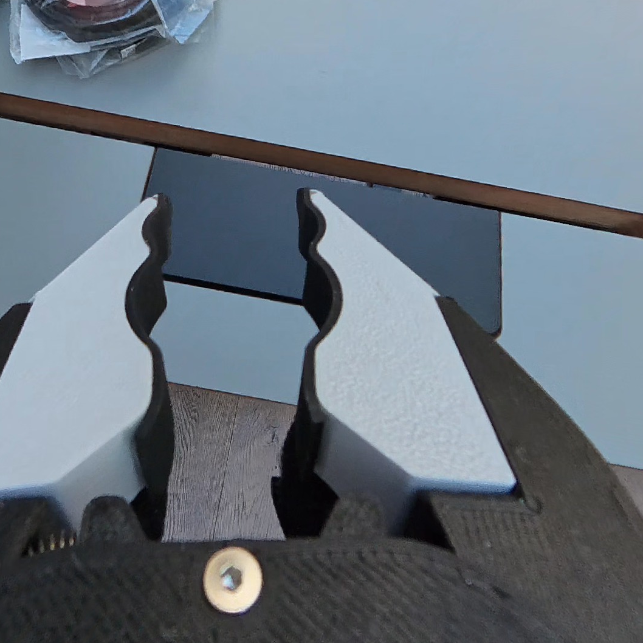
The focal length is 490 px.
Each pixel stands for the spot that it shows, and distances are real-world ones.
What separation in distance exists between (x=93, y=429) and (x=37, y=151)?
1.035 feet

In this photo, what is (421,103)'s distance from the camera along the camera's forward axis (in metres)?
0.38

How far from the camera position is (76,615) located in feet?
0.16

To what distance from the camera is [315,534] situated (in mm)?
339

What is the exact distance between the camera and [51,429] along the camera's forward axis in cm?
6.8

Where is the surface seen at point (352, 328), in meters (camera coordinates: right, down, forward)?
(0.005, 0.000, 0.090)

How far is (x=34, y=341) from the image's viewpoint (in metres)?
0.08

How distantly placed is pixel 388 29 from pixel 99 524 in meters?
0.42

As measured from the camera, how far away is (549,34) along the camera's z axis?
0.41m

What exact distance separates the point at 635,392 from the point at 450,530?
0.36 m

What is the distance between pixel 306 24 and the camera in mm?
367

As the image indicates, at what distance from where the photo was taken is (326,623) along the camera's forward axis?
53mm

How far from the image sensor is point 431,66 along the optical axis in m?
0.38

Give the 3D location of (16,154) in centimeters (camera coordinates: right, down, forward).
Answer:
(-21.2, -11.5, 29.7)

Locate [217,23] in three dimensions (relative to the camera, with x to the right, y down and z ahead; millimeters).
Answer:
(-82, -238, 349)
